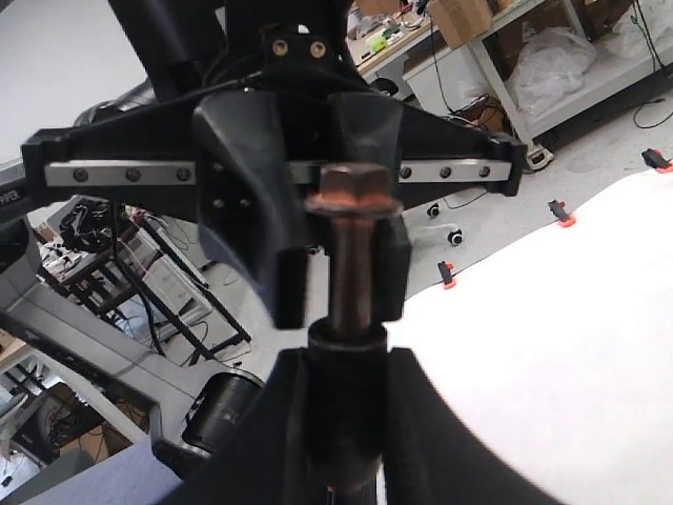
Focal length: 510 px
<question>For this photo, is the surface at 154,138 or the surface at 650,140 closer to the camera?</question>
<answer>The surface at 154,138</answer>
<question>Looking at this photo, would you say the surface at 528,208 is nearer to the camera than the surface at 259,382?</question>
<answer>No</answer>
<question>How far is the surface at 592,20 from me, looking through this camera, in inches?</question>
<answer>107 inches</answer>
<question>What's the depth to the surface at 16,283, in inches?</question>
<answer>17 inches</answer>
